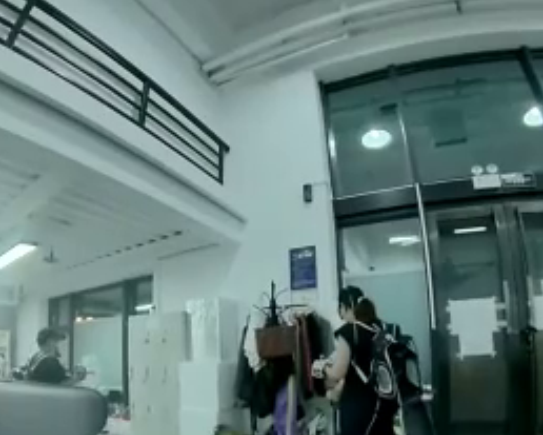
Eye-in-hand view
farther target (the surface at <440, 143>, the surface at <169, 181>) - the surface at <440, 143>
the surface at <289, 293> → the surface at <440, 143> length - 2.35 m
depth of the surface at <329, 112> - 4.22 m
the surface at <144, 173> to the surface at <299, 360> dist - 1.99 m
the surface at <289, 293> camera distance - 3.16 m
